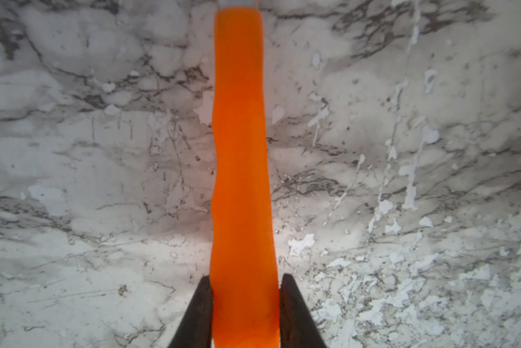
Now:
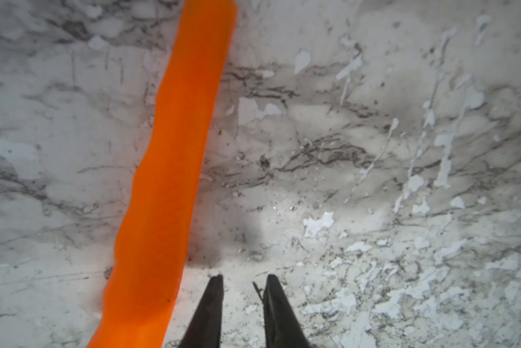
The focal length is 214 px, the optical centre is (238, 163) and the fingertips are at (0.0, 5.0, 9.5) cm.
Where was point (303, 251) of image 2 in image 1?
[290, 268]
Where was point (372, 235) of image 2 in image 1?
[350, 252]
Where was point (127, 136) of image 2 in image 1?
[136, 179]
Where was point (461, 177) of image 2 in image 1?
[426, 200]
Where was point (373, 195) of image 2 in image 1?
[348, 218]
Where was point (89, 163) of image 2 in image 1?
[105, 201]
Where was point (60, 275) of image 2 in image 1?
[82, 292]
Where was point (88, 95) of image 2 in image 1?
[105, 149]
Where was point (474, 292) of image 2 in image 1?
[451, 300]
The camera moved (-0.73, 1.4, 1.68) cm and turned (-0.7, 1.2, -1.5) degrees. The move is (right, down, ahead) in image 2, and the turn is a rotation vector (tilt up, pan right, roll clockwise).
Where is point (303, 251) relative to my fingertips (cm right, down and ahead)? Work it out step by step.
In image 1: (290, 268)
Lens distortion: small
Without the rotation = (290, 268) rotated by (0.7, -1.2, 1.5) degrees = (282, 266)
Parallax in x = 282 - 303 = -21 px
Pixels from centre = 282 - 238 = 44 px
Depth = (focal length · move right - pixels from centre · move ahead) / parallax = (214 · (-0.73) - 44 · 1.68) / (-21) = (-156.22 - 73.92) / (-21) = -230.14 / (-21) = 11.0 cm
Right of the camera ≈ 3.4 cm
Down from the camera ≈ 4.2 cm
From the fingertips = (right, down, depth) - fingertips = (3.4, 4.2, 11.0) - (0.0, 5.0, 9.5) = (3.4, -0.8, 1.5) cm
Would closing now pinch that exact spot? no
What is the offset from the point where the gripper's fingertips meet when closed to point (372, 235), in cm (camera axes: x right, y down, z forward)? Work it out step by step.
In image 1: (350, 252)
Lens distortion: small
Without the rotation = (350, 252) rotated by (0.7, -1.2, 1.5) degrees = (342, 251)
Parallax in x = 342 - 372 = -30 px
Pixels from centre = 342 - 238 = 104 px
Depth = (focal length · move right - pixels from centre · move ahead) / parallax = (214 · (-0.73) - 104 · 1.68) / (-30) = (-156.22 - 174.72) / (-30) = -330.94 / (-30) = 11.0 cm
Right of the camera ≈ 6.9 cm
Down from the camera ≈ 3.5 cm
From the fingertips = (right, down, depth) - fingertips = (6.9, 3.5, 11.0) - (0.0, 5.0, 9.5) = (6.9, -1.5, 1.5) cm
Would closing now pinch that exact spot? no
